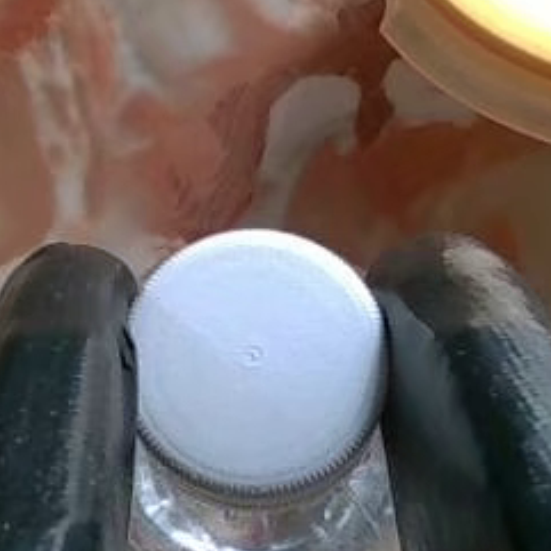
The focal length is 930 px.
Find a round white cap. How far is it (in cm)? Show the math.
Position in the image: (257, 328)
Edge pixels: (247, 229), (273, 496)
Span in the image = √((273 - 247)² + (496 - 229)²) = 268 px
Physical span ≈ 2.7 cm
Depth = focal length · physical span / span in the image = 930 · 2.7 / 268 = 9.4 cm
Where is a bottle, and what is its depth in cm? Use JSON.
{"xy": [261, 497], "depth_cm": 9.1}
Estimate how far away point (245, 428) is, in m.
0.091
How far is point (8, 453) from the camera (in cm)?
6.3
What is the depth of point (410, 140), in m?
0.253
